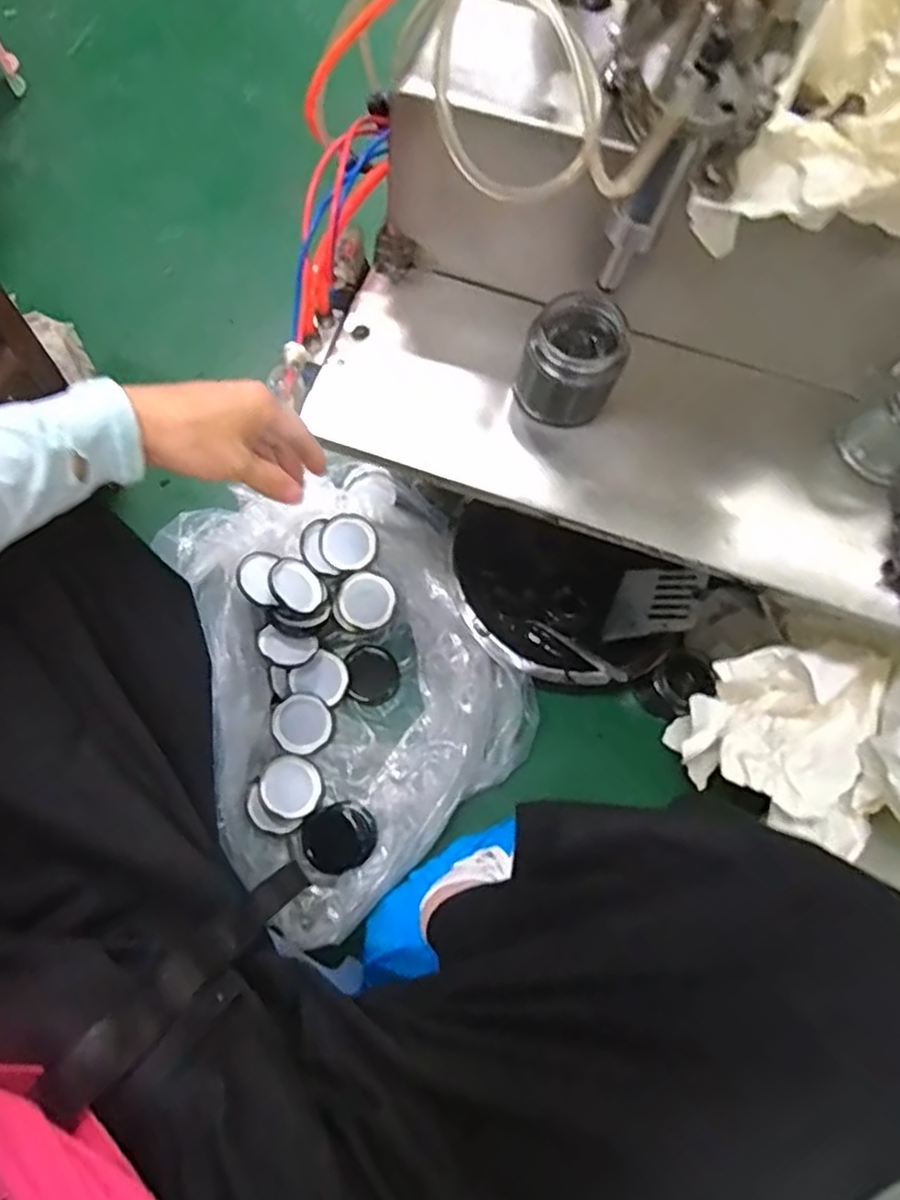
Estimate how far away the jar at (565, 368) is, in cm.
48.9
